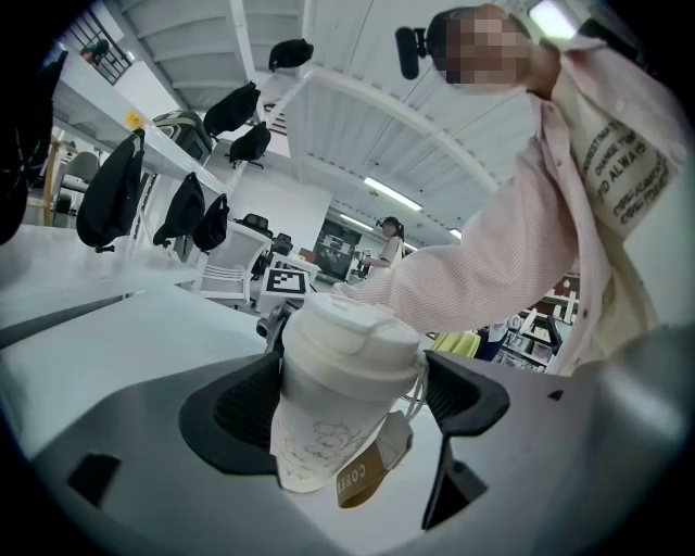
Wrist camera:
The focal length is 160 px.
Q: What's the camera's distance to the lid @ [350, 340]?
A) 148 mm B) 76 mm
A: B) 76 mm
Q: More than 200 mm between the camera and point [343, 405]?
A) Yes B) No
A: B) No
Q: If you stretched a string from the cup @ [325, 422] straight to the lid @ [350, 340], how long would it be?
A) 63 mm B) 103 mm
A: A) 63 mm
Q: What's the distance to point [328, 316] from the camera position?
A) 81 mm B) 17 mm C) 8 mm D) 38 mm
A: A) 81 mm
